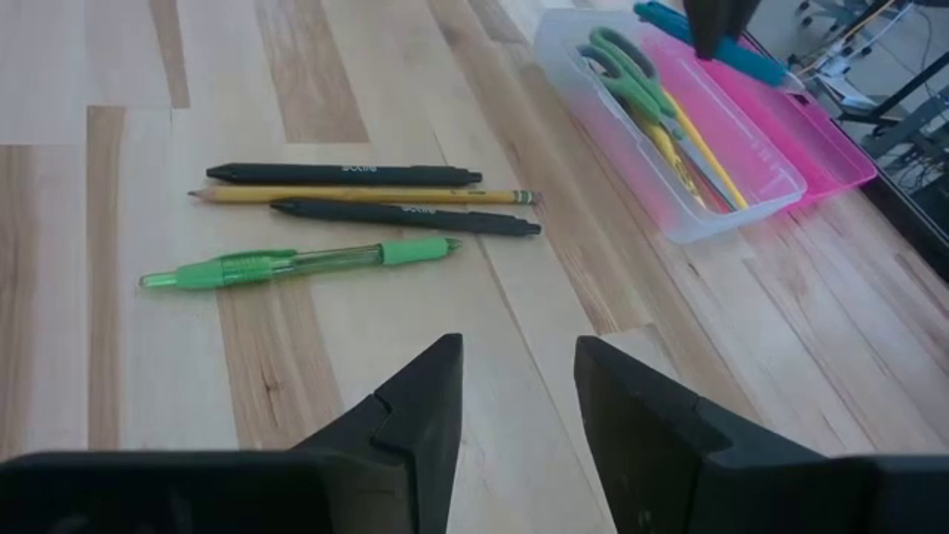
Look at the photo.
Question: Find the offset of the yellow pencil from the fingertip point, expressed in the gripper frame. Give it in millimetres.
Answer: 70 mm to the left / 5 mm up / 157 mm forward

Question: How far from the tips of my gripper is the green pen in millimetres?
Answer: about 143 mm

